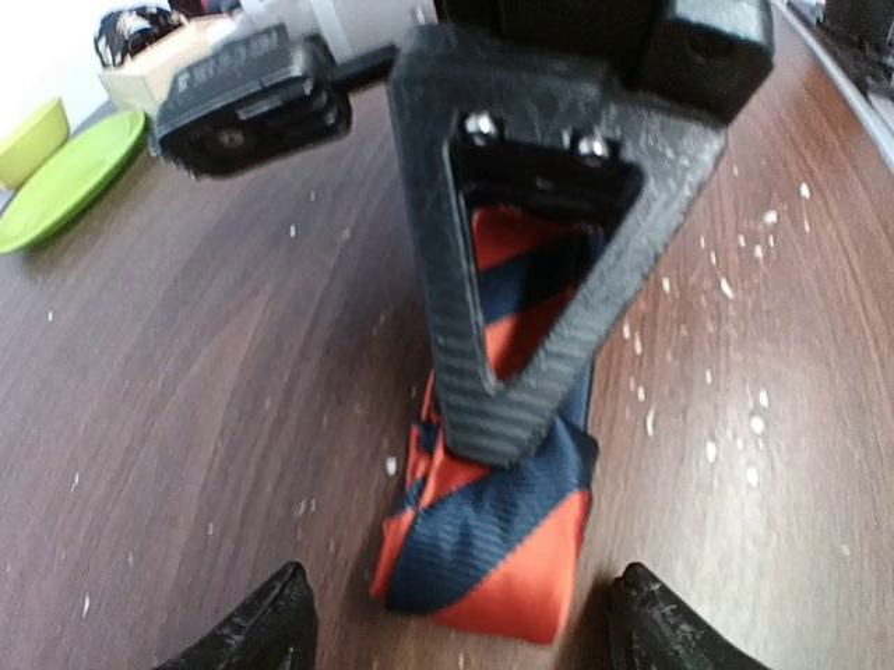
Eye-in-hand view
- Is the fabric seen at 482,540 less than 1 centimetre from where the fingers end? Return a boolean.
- false
